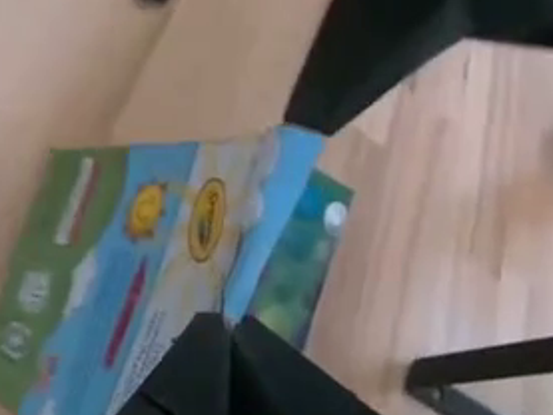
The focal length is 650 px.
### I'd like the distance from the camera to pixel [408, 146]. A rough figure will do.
0.38 m

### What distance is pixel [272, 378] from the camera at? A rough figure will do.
0.08 m

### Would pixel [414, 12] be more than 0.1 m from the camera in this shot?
yes

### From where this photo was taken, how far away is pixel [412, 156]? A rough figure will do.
0.37 m

